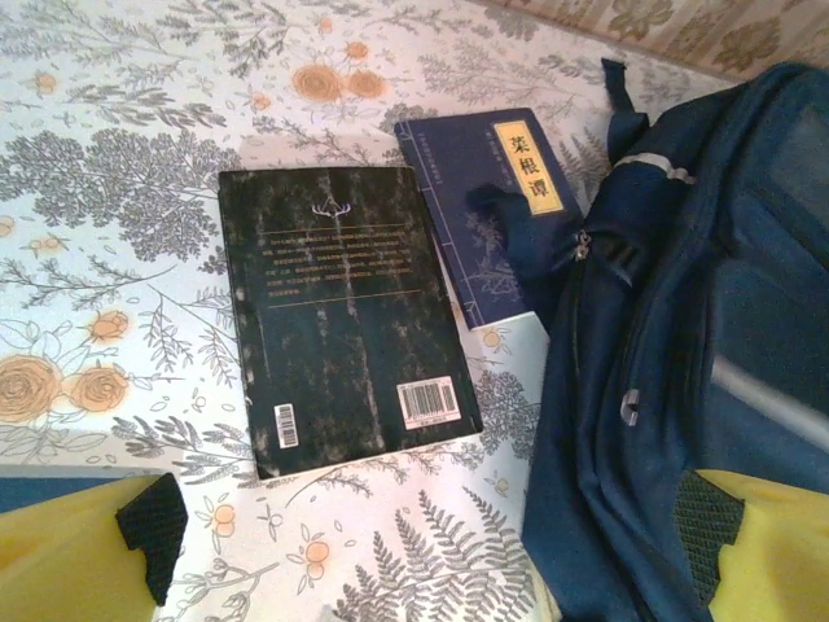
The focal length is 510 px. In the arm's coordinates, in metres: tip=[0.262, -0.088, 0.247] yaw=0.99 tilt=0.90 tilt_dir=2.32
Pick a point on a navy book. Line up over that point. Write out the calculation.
Navy book: pixel (459, 154)
Spot straight below the gripper: (315, 522)
Error right in the picture ~ 0.095 m
Error up in the picture ~ 0.280 m
Picture right, in the arm's axes = (cos(yaw), sin(yaw)) = (cos(0.99), sin(0.99)) = (0.549, 0.836)
Picture up, in the arm's axes = (-sin(yaw), cos(yaw)) = (-0.836, 0.549)
Move = error right * picture right + error up * picture up = 0.095 * (0.549, 0.836) + 0.280 * (-0.836, 0.549) = (-0.182, 0.233) m
Goal = tip + move = (0.262, -0.088) + (-0.182, 0.233) = (0.080, 0.145) m
Distance to move = sqrt((-0.182)**2 + 0.233**2) = 0.296 m
Lined up to begin with (within 0.02 m)? 0.296 >= 0.02, so no
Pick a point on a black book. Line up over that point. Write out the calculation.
Black book: pixel (355, 372)
Spot straight below the gripper: (315, 522)
Error right in the picture ~ 0.018 m
Error up in the picture ~ 0.088 m
Picture right, in the arm's axes = (cos(yaw), sin(yaw)) = (cos(0.99), sin(0.99)) = (0.549, 0.836)
Picture up, in the arm's axes = (-sin(yaw), cos(yaw)) = (-0.836, 0.549)
Move = error right * picture right + error up * picture up = 0.018 * (0.549, 0.836) + 0.088 * (-0.836, 0.549) = (-0.064, 0.063) m
Goal = tip + move = (0.262, -0.088) + (-0.064, 0.063) = (0.198, -0.025) m
Distance to move = sqrt((-0.064)**2 + 0.063**2) = 0.090 m
Lined up to begin with (within 0.02 m)? 0.090 >= 0.02, so no
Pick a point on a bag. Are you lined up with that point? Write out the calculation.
Bag: pixel (687, 323)
Spot straight below the gripper: (315, 522)
Error right in the picture ~ 0.183 m
Error up in the picture ~ 0.097 m
Picture right, in the arm's axes = (cos(yaw), sin(yaw)) = (cos(0.99), sin(0.99)) = (0.549, 0.836)
Picture up, in the arm's axes = (-sin(yaw), cos(yaw)) = (-0.836, 0.549)
Move = error right * picture right + error up * picture up = 0.183 * (0.549, 0.836) + 0.097 * (-0.836, 0.549) = (0.019, 0.206) m
Goal = tip + move = (0.262, -0.088) + (0.019, 0.206) = (0.281, 0.118) m
Distance to move = sqrt(0.019**2 + 0.206**2) = 0.207 m
Lined up (within 0.02 m)? 0.207 >= 0.02, so no
